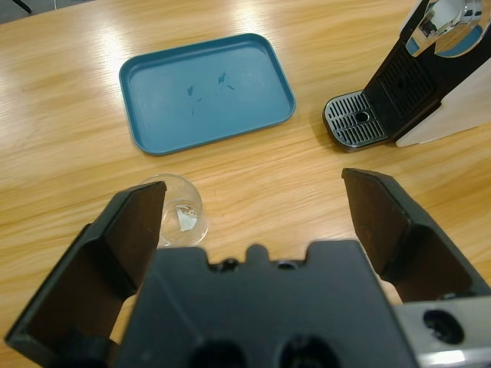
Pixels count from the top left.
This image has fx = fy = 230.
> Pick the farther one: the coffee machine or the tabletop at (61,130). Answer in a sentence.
The tabletop is further away.
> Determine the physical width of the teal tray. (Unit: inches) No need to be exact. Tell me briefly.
Roughly 9 in.
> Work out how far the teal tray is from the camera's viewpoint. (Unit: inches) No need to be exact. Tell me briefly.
14 in, roughly.
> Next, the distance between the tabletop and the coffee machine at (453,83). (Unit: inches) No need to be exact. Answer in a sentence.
That's roughly 19 in.
